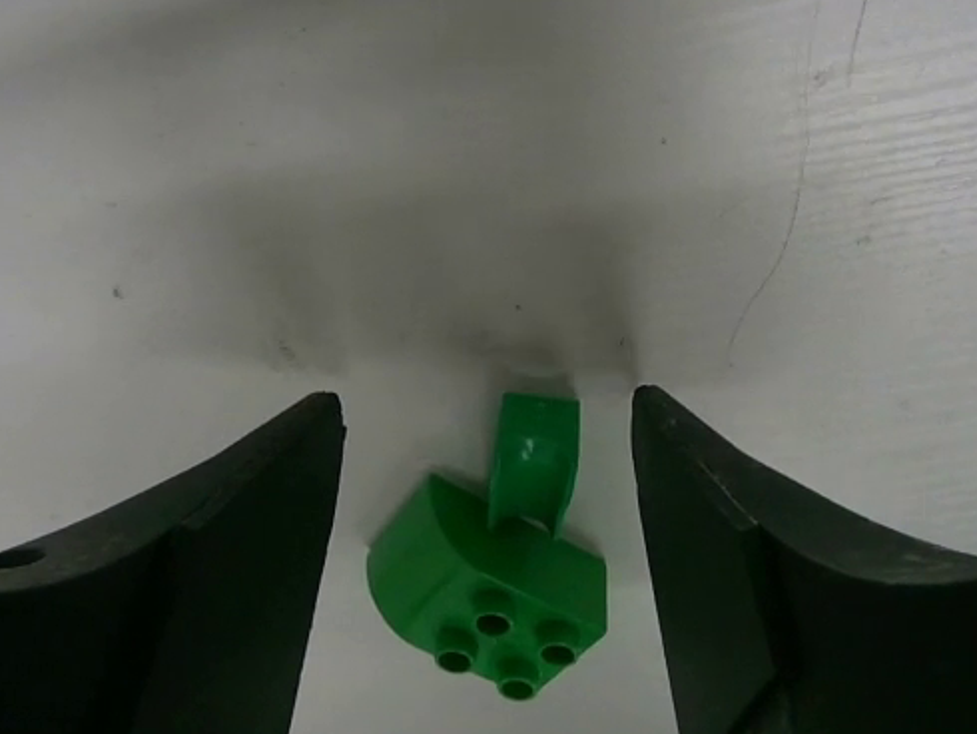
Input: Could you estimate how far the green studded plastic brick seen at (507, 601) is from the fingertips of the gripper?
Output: 1.8 inches
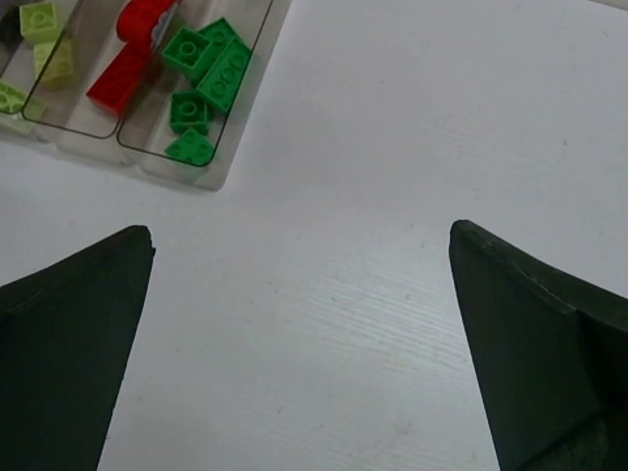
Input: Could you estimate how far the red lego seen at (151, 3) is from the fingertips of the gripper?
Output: 15.0 inches
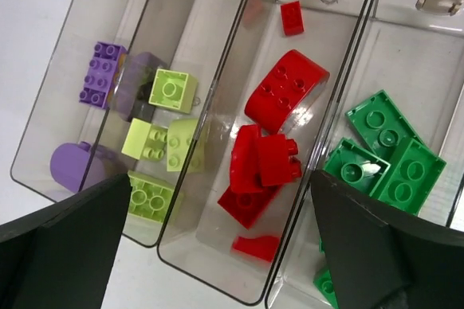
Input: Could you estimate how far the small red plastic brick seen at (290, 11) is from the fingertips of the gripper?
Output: 6.7 inches
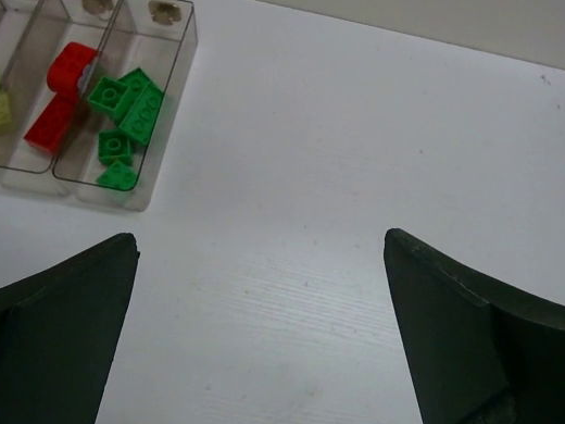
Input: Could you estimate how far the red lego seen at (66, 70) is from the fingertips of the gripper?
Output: 15.4 inches
